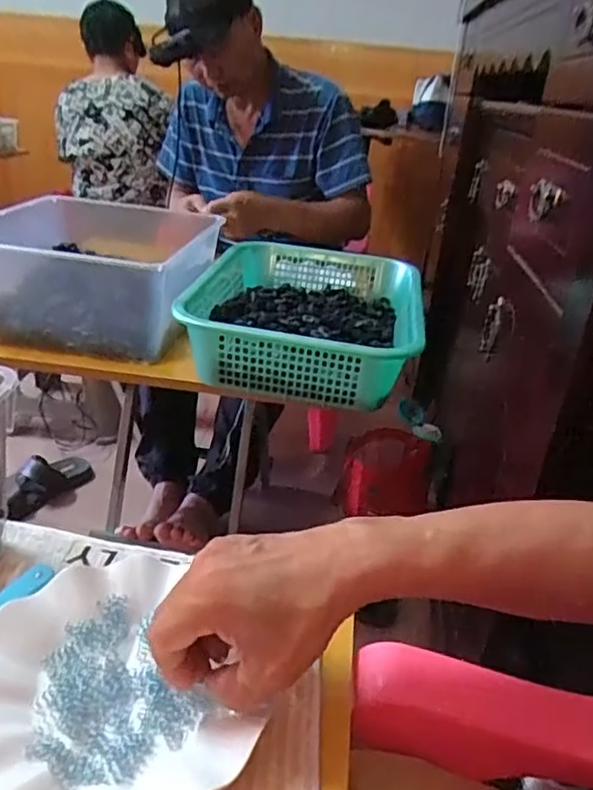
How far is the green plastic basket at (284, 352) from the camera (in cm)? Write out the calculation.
Opposite edges: (172, 309), (426, 341)
Actual size ≈ 36.2 cm
Apparent size = √((426 - 172)² + (341 - 309)²) = 256 px
Focal length ≈ 600 px
Distance = focal length × actual size / apparent size = 600 × 36.2 / 256 = 84.8 cm
